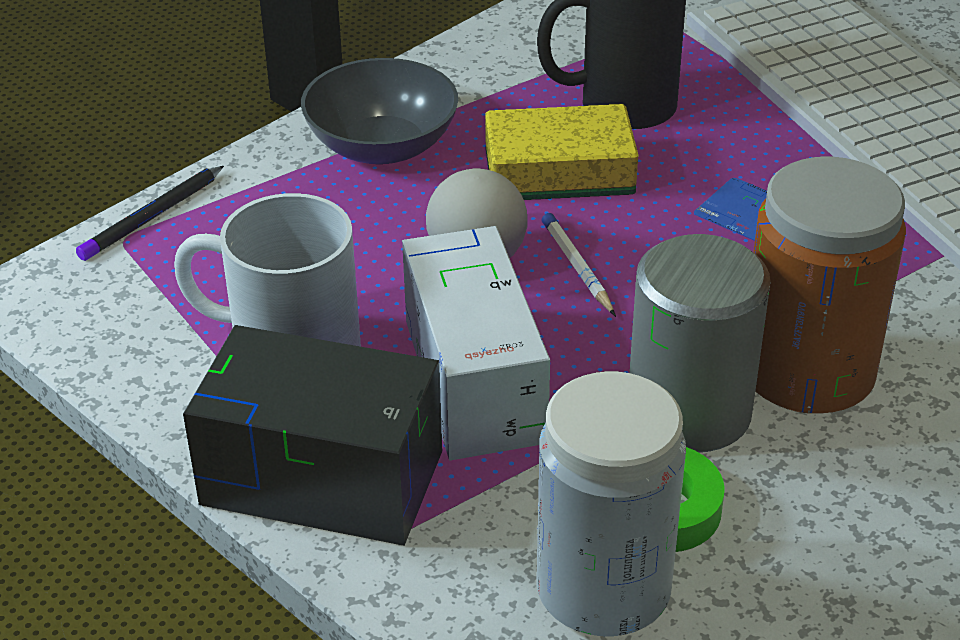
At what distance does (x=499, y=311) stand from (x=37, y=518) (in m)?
1.358

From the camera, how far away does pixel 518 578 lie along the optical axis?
0.883 meters

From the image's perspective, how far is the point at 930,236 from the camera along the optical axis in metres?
1.097

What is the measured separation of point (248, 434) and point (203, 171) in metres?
0.333

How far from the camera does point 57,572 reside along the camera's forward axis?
207.0cm

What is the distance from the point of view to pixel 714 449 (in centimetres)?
94.8

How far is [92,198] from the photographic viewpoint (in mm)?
2678

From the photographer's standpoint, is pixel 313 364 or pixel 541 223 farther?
pixel 541 223

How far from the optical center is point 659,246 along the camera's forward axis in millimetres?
923

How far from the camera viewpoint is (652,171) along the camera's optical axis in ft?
3.831

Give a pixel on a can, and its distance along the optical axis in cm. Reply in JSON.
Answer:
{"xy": [702, 332], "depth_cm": 88.8}

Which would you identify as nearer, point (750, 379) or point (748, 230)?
point (750, 379)

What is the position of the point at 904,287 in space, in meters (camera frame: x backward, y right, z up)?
(-1.067, 0.277, 0.021)

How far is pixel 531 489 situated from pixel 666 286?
0.463ft

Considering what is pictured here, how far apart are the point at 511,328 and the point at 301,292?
12.3 cm

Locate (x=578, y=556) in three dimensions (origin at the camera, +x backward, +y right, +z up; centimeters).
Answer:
(-81.1, 4.9, -11.7)

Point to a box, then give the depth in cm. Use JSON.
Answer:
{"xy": [316, 433], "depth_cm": 86.4}

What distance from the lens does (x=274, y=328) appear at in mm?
960

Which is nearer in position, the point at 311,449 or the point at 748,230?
the point at 311,449
